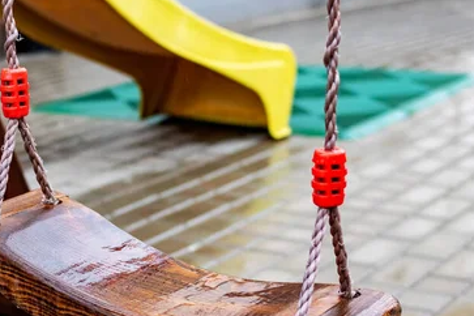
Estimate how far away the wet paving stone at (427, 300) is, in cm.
380.1
